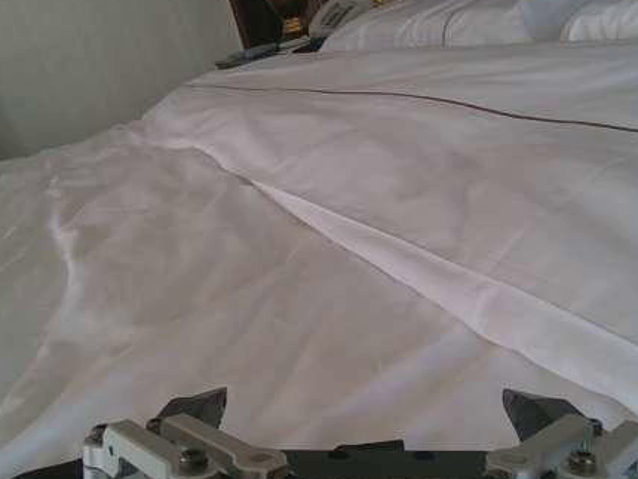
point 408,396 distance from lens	31 cm.
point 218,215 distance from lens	63 cm.
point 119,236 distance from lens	66 cm.
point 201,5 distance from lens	337 cm.
